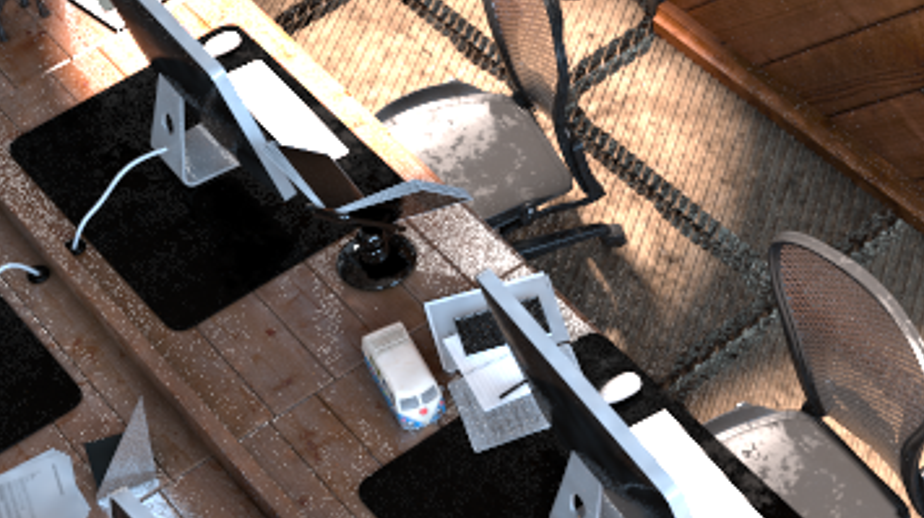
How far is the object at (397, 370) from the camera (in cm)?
521.7
